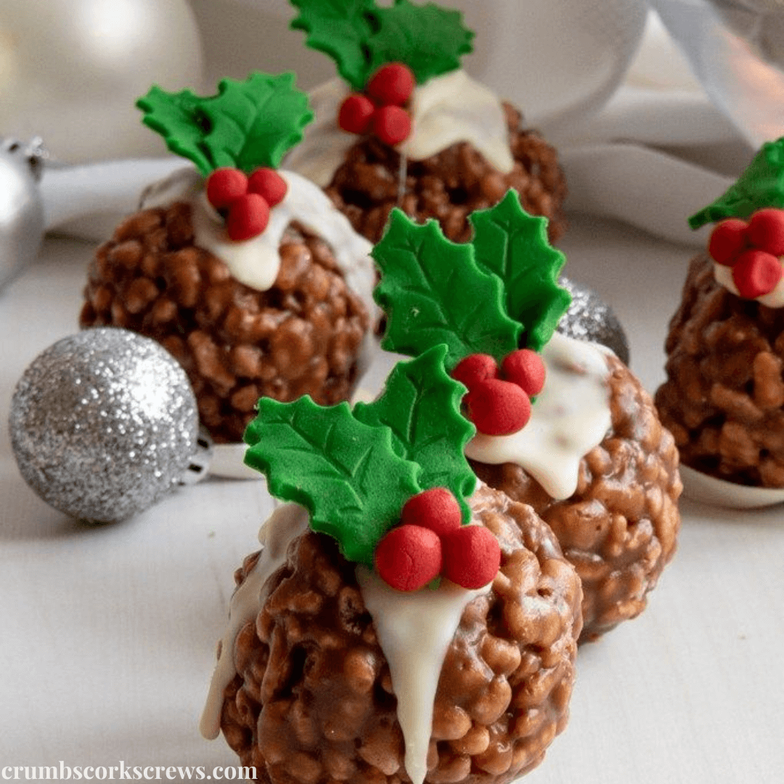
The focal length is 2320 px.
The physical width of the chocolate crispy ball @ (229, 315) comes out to 2.0 in.
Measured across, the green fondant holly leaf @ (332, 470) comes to 0.6 in.
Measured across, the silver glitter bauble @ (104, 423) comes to 1.3 in.
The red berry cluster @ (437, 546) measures 0.6 in across.
